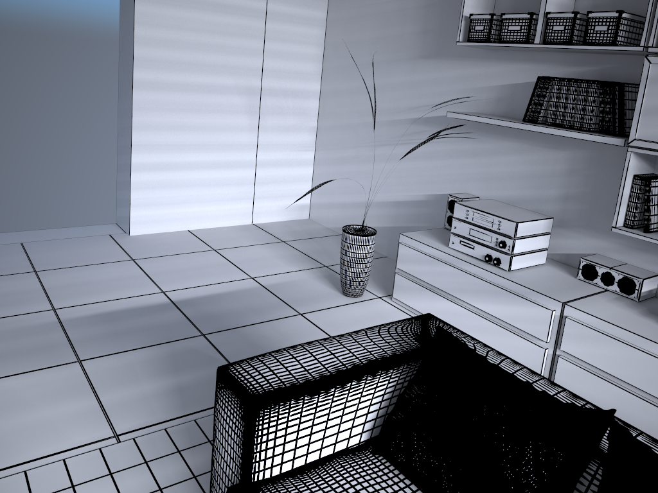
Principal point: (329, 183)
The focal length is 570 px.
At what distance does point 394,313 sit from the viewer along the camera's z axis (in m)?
3.43

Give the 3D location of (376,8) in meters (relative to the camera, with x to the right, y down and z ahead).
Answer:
(0.38, -1.37, 4.44)

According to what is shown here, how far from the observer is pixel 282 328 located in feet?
10.2

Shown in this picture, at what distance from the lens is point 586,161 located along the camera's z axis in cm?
309

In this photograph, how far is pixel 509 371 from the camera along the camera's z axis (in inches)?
69.1

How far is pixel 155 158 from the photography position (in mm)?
4369

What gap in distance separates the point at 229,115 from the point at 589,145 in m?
2.75

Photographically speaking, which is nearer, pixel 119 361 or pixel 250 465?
pixel 250 465

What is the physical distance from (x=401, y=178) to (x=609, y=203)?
1608 mm

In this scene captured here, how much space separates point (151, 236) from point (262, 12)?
2008 mm

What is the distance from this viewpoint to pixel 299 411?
5.17 ft

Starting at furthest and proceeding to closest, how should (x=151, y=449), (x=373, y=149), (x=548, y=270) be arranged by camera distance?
(x=373, y=149)
(x=548, y=270)
(x=151, y=449)

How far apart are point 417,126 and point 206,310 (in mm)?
1980

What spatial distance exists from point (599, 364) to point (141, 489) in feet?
6.30

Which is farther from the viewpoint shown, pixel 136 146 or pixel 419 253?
pixel 136 146

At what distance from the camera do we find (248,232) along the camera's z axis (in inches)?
187

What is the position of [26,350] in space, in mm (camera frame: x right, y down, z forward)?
(-1413, 781, 2642)

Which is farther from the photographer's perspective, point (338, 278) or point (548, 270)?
point (338, 278)

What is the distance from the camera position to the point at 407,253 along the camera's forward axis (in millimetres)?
3450

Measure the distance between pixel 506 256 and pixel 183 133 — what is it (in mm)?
2664

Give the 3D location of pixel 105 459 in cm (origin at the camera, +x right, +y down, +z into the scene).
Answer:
(-78, 97, 199)

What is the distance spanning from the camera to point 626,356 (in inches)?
94.0

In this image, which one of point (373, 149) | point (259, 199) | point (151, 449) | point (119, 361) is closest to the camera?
point (151, 449)
